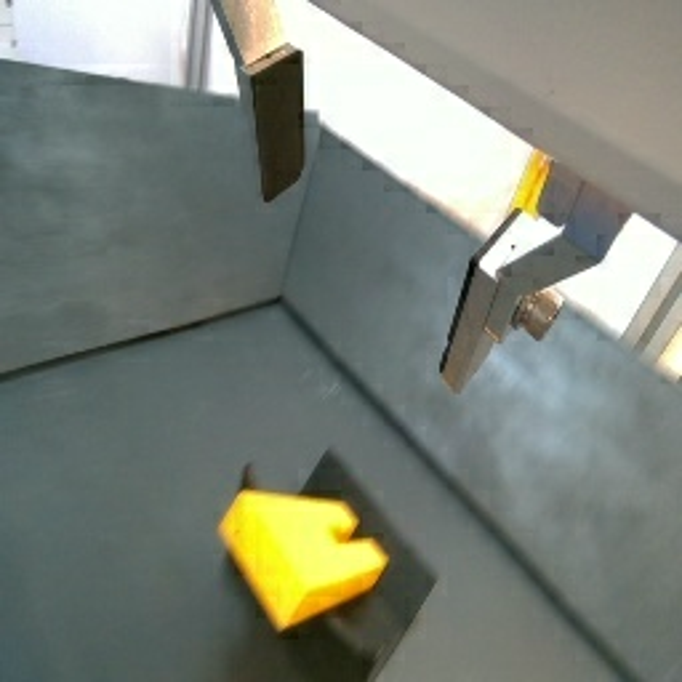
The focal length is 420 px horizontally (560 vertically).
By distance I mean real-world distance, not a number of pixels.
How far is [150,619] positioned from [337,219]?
0.426 m

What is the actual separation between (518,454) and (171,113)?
472 mm

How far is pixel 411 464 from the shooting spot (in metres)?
0.447

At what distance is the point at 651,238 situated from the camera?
18.94 inches

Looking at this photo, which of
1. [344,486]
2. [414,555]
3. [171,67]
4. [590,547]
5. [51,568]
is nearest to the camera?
[51,568]

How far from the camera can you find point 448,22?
6.7cm

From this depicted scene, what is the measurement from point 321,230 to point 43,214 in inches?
12.71

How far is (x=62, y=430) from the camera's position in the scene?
34.1 cm

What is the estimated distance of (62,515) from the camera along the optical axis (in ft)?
0.976

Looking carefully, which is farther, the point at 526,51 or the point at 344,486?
the point at 344,486

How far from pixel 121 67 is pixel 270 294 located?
0.617 m

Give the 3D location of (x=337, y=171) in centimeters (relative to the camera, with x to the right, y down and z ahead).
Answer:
(0.6, -18.8, 60.6)

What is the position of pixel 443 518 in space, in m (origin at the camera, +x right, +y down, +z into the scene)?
(0.109, 0.129, 0.411)

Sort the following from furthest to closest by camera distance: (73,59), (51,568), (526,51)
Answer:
(73,59), (51,568), (526,51)

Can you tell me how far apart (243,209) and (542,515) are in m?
0.427

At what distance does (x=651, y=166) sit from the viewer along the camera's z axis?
5.6 cm

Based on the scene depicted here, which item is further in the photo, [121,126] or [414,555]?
[121,126]

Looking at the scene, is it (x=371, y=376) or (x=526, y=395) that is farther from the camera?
(x=371, y=376)

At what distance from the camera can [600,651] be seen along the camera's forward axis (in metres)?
0.364

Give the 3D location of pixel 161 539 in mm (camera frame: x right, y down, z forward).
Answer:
(-128, 110, 309)

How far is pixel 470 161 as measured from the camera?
591 millimetres

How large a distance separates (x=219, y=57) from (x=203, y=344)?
644 millimetres

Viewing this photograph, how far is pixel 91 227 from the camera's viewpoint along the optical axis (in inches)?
15.97
